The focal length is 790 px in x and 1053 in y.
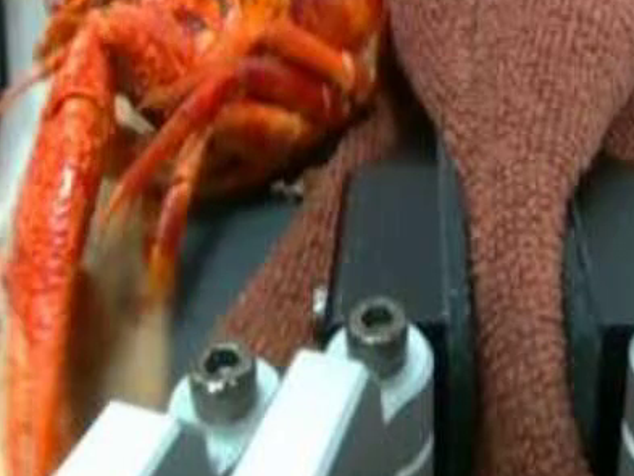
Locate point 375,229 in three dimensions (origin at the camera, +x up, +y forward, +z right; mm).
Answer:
(1, 104, 8)

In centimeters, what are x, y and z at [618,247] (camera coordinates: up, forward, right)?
(-0.1, 9.6, 3.8)

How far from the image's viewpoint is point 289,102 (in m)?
0.13

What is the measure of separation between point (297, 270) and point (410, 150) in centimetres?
2.3

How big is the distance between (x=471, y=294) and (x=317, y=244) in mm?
32

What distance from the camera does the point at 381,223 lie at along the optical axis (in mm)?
105

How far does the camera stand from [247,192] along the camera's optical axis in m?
0.14

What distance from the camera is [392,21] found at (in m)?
0.13

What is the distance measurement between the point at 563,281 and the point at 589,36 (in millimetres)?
29

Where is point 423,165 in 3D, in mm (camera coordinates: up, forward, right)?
(8, 113, 15)

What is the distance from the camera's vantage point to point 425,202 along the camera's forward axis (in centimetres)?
10.6

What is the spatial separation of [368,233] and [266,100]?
0.04m

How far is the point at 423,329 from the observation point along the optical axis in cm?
9.2

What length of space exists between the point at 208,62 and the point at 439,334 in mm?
57

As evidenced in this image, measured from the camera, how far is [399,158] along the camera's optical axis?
4.50 inches

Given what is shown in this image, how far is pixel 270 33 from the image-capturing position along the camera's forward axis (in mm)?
130

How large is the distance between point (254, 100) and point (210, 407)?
53mm

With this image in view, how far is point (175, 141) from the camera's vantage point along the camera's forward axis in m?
0.13
